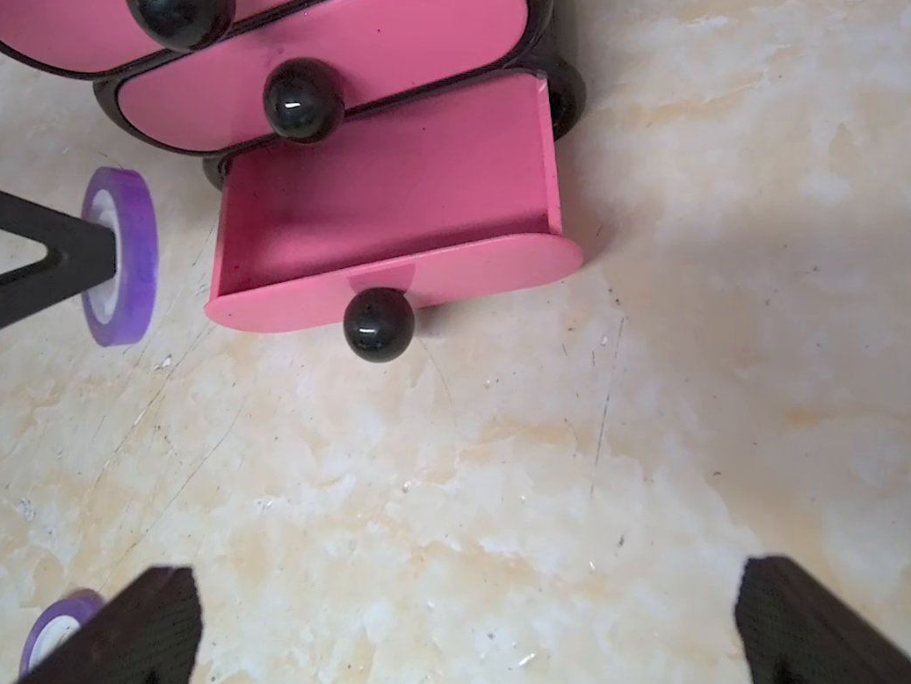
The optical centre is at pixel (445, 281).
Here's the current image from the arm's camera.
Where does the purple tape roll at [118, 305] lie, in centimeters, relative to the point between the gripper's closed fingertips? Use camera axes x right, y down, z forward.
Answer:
(-11.4, -4.0, 10.0)
